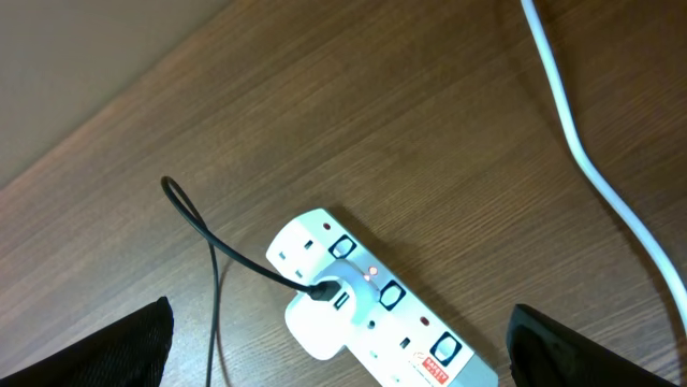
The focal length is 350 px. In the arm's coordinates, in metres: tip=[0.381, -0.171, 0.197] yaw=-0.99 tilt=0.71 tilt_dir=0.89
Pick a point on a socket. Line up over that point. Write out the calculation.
Socket: pixel (413, 324)
Spot straight below the gripper: (402, 294)
Error right in the picture ≈ 0.007 m
Error up in the picture ≈ -0.022 m
Picture right, in the arm's axes = (cos(yaw), sin(yaw)) = (cos(-0.99), sin(-0.99)) = (0.549, -0.836)
Picture up, in the arm's axes = (-sin(yaw), cos(yaw)) = (0.836, 0.549)
Move = error right × picture right + error up × picture up = 0.007 × (0.549, -0.836) + (-0.022) × (0.836, 0.549) = (-0.015, -0.018) m
Target = tip + move = (0.381, -0.171) + (-0.015, -0.018) = (0.366, -0.189) m
Length of the move = √((-0.015)² + (-0.018)²) = 0.023 m
Already lined up (within 0.02 m)? 0.023 ≥ 0.02, so no
